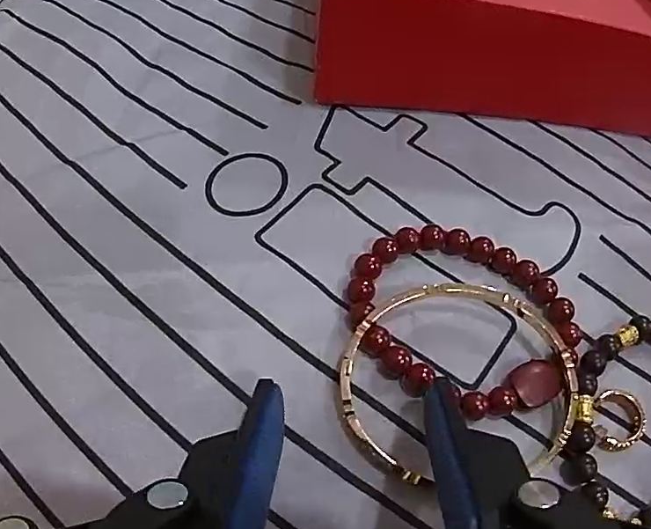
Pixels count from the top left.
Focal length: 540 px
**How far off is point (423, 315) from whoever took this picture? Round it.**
Roughly 0.15 m

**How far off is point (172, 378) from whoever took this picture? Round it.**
Roughly 0.13 m

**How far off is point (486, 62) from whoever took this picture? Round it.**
Roughly 0.17 m

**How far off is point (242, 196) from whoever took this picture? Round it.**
Roughly 0.16 m

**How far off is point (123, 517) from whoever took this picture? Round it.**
Roughly 0.07 m

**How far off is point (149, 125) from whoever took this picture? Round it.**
Roughly 0.18 m

